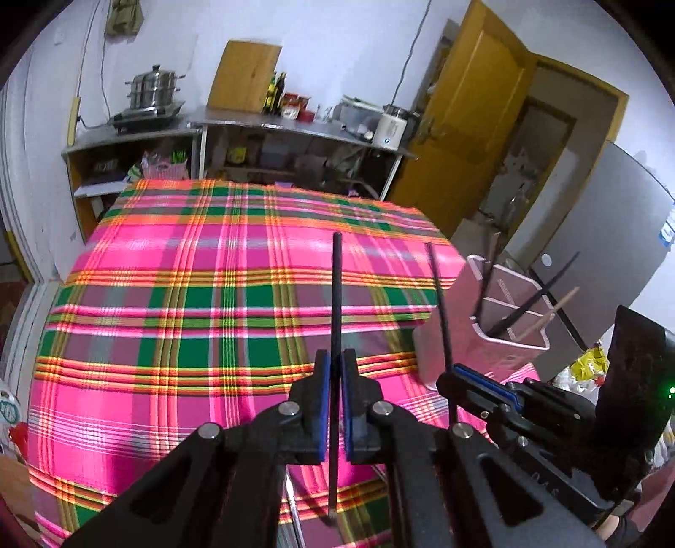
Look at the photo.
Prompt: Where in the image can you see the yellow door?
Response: (468, 127)

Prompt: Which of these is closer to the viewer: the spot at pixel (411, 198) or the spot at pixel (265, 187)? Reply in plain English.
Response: Of the spot at pixel (411, 198) and the spot at pixel (265, 187), the one in front from the camera's view is the spot at pixel (265, 187).

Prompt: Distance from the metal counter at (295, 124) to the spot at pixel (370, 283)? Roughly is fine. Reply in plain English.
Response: The real-world distance between the spot at pixel (370, 283) and the metal counter at (295, 124) is approximately 1062 millimeters.

